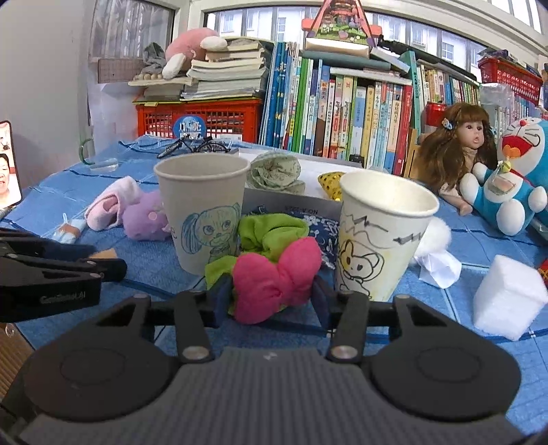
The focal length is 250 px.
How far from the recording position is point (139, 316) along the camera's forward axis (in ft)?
0.231

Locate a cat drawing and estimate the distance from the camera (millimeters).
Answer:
(358,265), 170 millimeters

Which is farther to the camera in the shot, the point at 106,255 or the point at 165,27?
the point at 165,27

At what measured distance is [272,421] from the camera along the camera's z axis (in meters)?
0.036

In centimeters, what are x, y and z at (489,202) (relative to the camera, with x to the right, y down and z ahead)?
(38.8, -2.9, 33.0)

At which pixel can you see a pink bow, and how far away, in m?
(276, 279), 0.129 m

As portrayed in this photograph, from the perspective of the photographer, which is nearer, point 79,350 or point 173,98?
point 79,350

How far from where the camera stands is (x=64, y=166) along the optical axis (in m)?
0.441

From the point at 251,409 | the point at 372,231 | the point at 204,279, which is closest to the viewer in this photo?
the point at 251,409

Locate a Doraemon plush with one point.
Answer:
[510, 181]

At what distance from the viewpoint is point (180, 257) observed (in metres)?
0.207

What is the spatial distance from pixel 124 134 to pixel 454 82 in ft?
3.034

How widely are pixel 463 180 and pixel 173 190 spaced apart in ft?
1.650

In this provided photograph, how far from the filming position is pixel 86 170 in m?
0.442

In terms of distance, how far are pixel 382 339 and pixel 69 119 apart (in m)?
0.687

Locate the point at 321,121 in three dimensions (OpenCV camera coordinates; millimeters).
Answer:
(122, -239, 587)

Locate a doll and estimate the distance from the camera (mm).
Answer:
(455, 151), 416 mm

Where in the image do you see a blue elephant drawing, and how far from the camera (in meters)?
(217, 228), 0.189 meters

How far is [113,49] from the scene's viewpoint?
490mm

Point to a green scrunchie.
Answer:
[270,233]

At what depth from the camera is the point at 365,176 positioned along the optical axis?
0.194m

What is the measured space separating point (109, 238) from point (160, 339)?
0.149 m

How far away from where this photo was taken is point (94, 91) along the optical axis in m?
0.481
